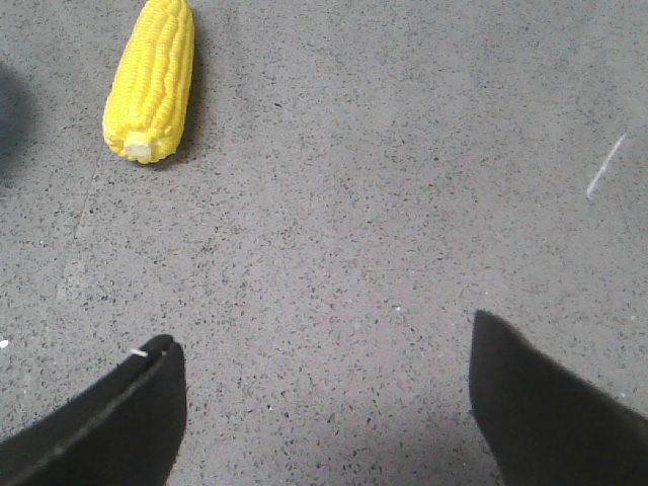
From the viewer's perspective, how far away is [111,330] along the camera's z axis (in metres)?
0.280

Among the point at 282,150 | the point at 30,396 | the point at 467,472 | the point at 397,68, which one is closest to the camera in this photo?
the point at 467,472

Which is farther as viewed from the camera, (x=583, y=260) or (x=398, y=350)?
(x=583, y=260)

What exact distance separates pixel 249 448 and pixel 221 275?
99 mm

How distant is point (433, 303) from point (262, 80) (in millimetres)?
223

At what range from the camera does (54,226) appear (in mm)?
319

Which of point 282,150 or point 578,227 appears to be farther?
point 282,150

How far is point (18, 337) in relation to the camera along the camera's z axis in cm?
27.8

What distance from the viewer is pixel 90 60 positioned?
16.10 inches

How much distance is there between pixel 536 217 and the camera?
0.322 metres

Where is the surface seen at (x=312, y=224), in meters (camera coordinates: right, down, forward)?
(-0.005, -0.005, 0.320)

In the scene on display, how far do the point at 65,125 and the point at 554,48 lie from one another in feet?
1.281

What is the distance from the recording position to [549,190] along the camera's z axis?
0.334 m

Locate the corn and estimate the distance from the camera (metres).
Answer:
(152, 76), 0.333 metres

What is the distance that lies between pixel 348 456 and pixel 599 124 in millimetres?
295

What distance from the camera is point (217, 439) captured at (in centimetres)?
24.8

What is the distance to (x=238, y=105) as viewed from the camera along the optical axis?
380 millimetres

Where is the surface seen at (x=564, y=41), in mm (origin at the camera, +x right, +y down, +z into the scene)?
(204, -159, 421)
